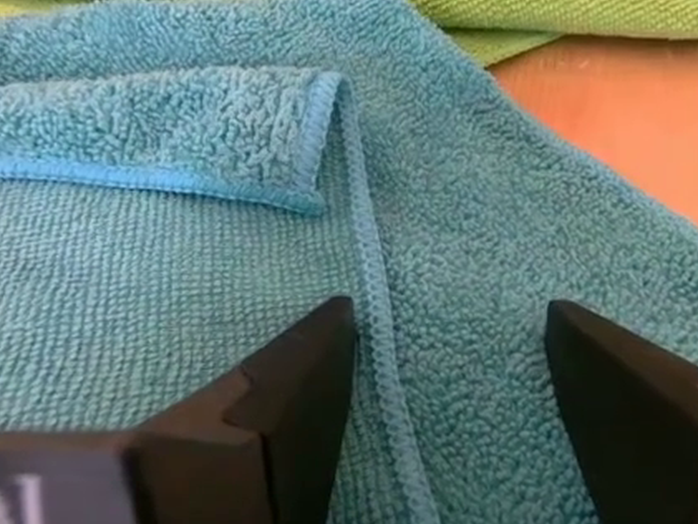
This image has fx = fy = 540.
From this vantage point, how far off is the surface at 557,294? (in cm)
11.6 cm.
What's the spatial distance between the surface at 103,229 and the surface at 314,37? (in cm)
7.5 cm.
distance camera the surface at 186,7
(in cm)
15.2 cm.
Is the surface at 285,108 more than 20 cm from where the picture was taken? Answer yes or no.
No.
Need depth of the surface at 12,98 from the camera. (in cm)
13.6 cm.
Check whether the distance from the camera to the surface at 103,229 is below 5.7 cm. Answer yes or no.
No.
